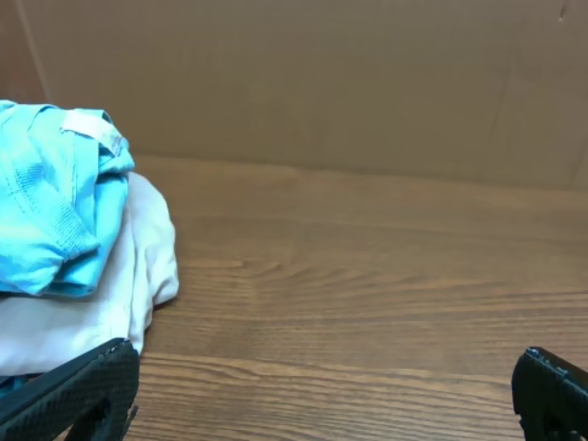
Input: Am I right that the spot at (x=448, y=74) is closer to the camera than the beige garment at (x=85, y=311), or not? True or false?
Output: false
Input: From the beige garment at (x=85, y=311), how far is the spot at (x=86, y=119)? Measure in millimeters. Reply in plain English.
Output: The vector from the beige garment at (x=85, y=311) to the spot at (x=86, y=119) has a length of 149 mm.
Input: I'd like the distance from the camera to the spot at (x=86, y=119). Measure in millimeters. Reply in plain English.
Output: The distance from the camera to the spot at (x=86, y=119) comes out to 324 mm.
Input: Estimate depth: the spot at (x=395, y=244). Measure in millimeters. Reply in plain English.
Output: The camera is separated from the spot at (x=395, y=244) by 440 mm.
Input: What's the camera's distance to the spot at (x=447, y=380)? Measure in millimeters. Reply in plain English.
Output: The camera depth at the spot at (x=447, y=380) is 285 mm.
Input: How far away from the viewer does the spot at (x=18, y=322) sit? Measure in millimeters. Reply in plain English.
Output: Seen from the camera, the spot at (x=18, y=322) lies at a depth of 263 mm.
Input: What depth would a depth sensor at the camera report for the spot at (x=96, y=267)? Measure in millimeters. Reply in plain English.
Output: The camera depth at the spot at (x=96, y=267) is 265 mm.
